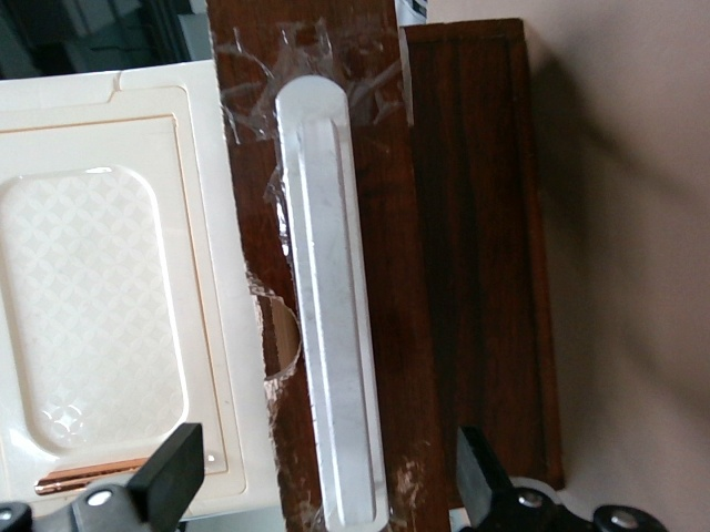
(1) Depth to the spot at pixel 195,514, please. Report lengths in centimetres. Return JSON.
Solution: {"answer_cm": 33}
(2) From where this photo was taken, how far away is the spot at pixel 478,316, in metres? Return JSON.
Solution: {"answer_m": 0.31}
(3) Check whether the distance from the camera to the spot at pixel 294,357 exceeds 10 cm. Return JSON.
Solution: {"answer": true}
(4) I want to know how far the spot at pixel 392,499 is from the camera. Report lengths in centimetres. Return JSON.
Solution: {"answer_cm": 20}
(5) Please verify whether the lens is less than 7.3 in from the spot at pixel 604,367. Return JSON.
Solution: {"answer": false}
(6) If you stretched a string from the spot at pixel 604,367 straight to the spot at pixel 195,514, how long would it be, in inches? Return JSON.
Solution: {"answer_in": 12}
